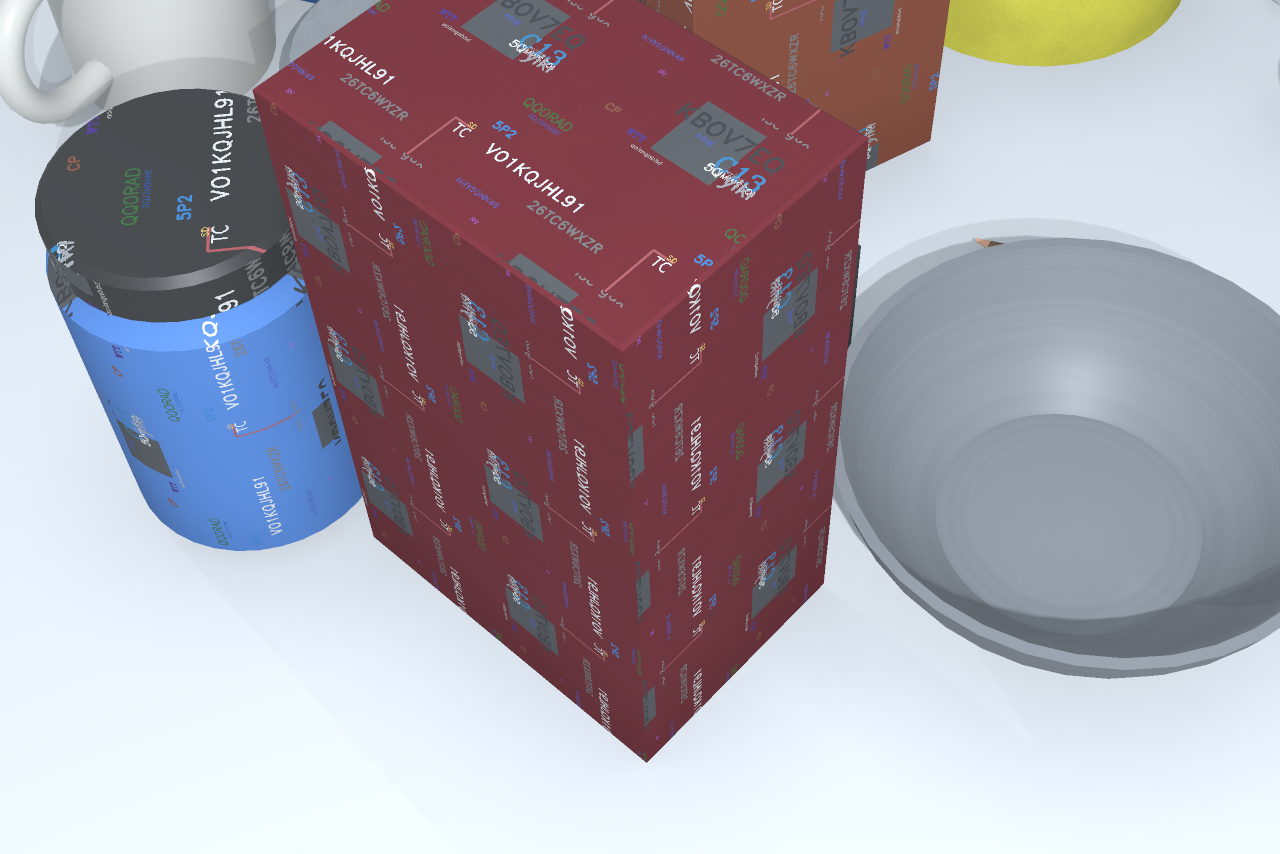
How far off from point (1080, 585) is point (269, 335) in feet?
0.702

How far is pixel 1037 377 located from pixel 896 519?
65 millimetres

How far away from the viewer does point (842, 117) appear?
1.767 ft

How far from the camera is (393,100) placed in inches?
14.00

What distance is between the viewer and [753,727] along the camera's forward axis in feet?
1.497

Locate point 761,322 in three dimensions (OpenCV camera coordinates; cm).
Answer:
(2.4, -2.0, 35.7)

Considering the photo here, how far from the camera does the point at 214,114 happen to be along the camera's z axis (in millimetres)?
431

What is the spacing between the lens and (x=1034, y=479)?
0.492 m

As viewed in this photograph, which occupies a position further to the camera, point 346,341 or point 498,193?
point 346,341

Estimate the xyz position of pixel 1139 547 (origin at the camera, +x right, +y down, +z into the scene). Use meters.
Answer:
(0.130, 0.031, 0.479)

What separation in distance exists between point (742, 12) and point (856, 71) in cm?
5.7

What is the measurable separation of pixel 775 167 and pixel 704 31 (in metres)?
0.148

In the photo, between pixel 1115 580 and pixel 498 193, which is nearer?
pixel 498 193

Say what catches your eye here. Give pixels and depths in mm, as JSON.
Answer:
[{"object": "jar", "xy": [197, 318], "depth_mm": 412}, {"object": "bowl", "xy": [1072, 455], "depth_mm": 497}]

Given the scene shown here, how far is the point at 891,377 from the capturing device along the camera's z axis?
0.486 meters

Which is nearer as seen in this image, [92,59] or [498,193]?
[498,193]

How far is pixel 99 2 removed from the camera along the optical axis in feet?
1.798

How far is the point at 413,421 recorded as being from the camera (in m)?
0.414
